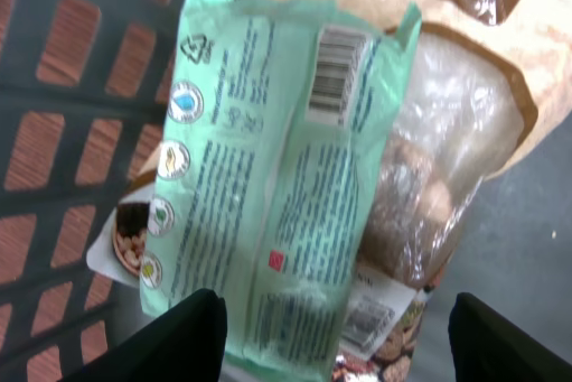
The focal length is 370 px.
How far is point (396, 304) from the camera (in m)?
0.134
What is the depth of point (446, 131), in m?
0.135
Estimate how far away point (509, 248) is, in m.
0.157
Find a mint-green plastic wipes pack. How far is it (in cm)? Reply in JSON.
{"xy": [291, 74], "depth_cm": 10.5}
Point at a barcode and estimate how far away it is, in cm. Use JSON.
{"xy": [344, 42], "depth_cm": 10.1}
